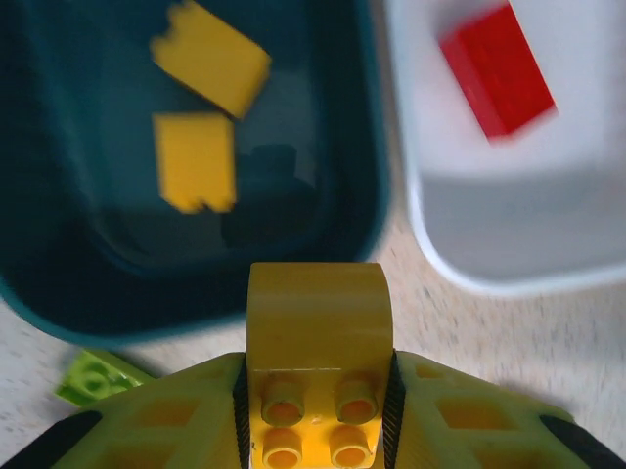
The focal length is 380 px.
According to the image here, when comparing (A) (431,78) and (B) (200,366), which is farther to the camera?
(A) (431,78)

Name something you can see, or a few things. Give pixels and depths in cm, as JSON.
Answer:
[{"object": "dark teal plastic tray", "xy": [377, 200], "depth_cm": 15.9}, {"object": "yellow studded plastic brick", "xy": [318, 327], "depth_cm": 8.2}]

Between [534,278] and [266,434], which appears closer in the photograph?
[266,434]

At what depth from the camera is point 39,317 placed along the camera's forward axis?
0.149 meters

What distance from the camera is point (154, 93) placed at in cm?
19.8

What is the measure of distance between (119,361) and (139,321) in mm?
73

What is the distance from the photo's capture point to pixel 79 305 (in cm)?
16.4

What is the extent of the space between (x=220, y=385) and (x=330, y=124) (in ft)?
0.526

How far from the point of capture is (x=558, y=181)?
0.232 m

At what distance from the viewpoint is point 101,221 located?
205 mm

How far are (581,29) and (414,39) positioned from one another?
3.95 inches

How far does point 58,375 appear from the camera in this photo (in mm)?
220

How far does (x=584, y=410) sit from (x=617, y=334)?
2.32 inches

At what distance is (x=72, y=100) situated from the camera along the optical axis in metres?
0.194

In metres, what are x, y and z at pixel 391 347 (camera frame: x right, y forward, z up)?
(0.017, 0.083, -0.025)

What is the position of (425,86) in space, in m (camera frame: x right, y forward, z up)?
(0.064, 0.214, 0.083)

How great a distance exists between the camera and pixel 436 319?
241 mm

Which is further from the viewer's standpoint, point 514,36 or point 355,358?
point 514,36
